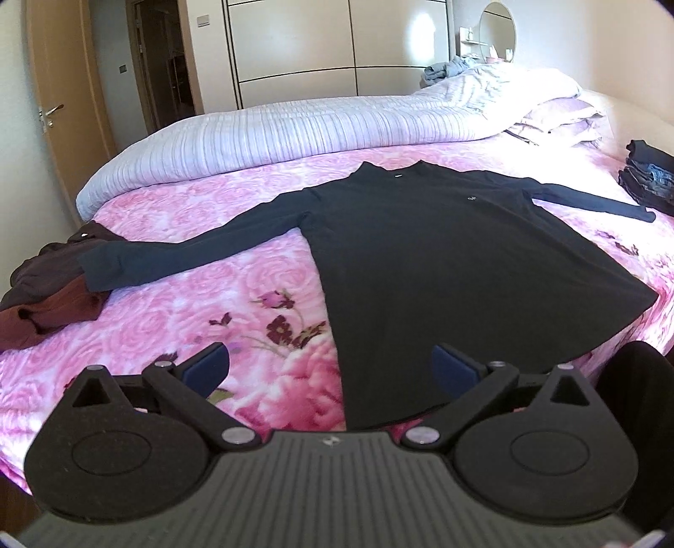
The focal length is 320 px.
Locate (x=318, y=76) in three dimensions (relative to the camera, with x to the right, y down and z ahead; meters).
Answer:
(-0.081, -1.250, 1.751)

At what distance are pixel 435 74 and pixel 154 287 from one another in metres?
2.15

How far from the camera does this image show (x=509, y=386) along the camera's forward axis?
0.08 metres

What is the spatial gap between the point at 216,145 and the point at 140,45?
2.08 meters

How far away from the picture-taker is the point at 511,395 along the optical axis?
3.11 inches

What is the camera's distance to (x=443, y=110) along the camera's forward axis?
0.94m

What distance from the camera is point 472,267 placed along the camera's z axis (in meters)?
0.40

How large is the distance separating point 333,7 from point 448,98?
3.659 ft

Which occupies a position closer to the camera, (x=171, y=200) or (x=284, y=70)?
(x=171, y=200)

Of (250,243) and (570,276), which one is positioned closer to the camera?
(570,276)

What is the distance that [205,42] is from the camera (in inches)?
56.56

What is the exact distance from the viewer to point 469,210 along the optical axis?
538 millimetres

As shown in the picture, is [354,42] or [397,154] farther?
[354,42]

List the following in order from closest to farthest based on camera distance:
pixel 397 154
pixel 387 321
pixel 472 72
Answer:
pixel 387 321 → pixel 397 154 → pixel 472 72

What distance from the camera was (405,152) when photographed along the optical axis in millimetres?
867

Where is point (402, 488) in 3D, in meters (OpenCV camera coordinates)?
(0.013, 0.039, 0.045)

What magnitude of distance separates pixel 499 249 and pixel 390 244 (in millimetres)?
170

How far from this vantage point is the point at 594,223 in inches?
18.95

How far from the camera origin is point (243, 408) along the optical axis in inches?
10.02

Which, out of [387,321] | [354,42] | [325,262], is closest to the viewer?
[387,321]

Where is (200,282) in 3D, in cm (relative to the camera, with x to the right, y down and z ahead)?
(-18.7, 1.7, 42.3)

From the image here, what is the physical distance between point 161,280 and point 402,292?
34.8 cm

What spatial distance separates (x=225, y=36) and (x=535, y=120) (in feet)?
5.73
